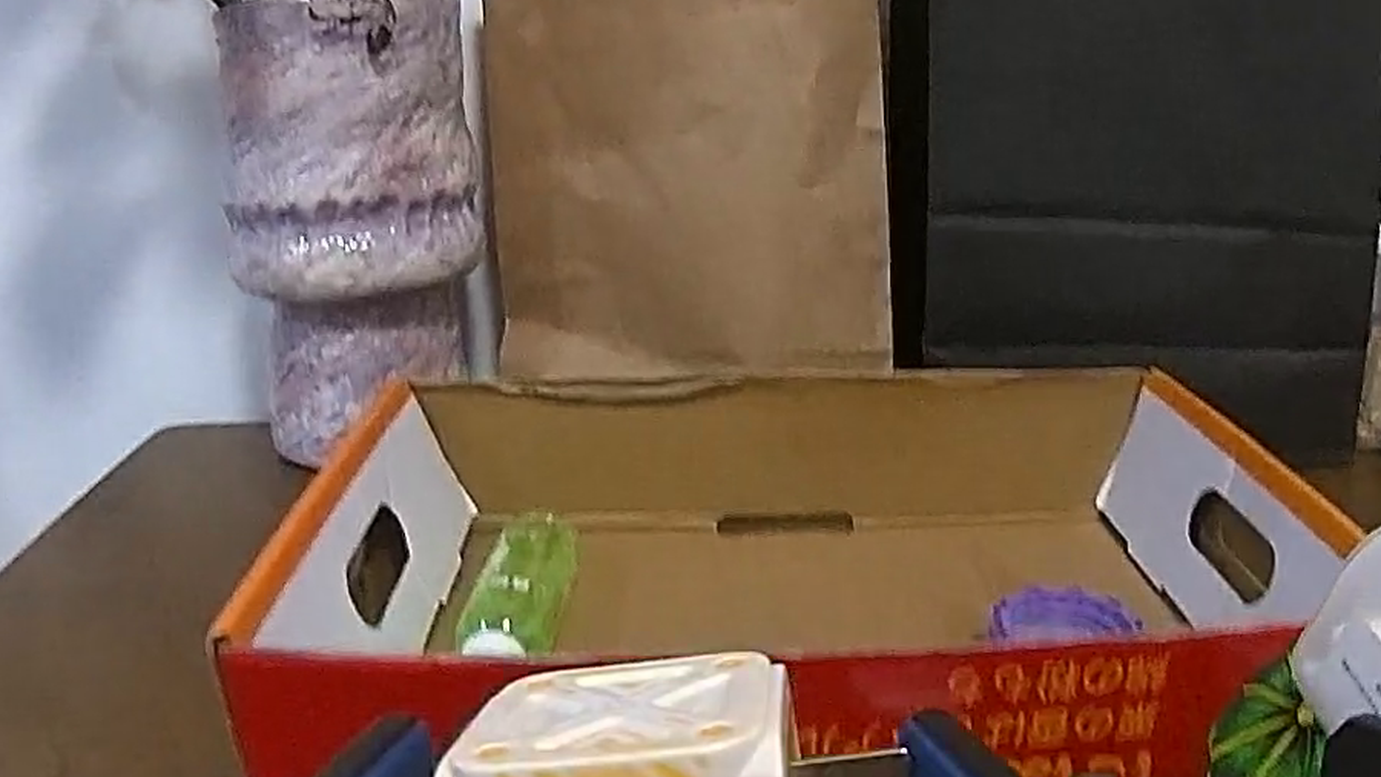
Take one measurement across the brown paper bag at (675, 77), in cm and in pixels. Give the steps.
Real size: about 20.5 cm
Opposite edges: (484, 85), (879, 69)
Apparent size = sqrt((879 - 484)^2 + (85 - 69)^2) = 395 px
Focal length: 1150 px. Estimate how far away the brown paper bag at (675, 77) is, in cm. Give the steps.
Depth = focal length * real size / apparent size = 1150 * 20.5 / 395 = 59.7 cm
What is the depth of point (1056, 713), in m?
0.27
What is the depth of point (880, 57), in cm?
55.3
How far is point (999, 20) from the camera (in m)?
0.49
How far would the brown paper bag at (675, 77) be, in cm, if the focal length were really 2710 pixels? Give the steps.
Depth = focal length * real size / apparent size = 2710 * 20.5 / 395 = 140.6 cm
